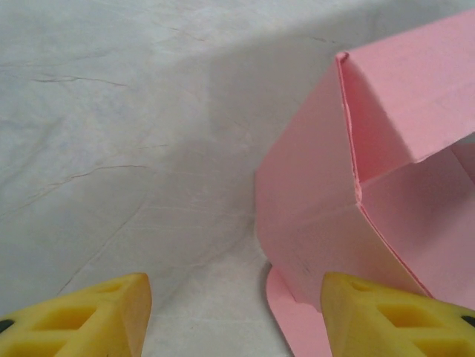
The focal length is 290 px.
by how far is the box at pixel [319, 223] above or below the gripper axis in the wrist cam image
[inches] Around 0.7 inches up, I think.
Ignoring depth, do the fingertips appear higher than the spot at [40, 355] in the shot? Yes.
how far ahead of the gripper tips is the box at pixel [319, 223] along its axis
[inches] Approximately 0.5 inches.
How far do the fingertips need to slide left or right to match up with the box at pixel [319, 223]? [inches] 1.1 inches to the right, more or less.
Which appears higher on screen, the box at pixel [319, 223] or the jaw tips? The box at pixel [319, 223] is higher in the image.
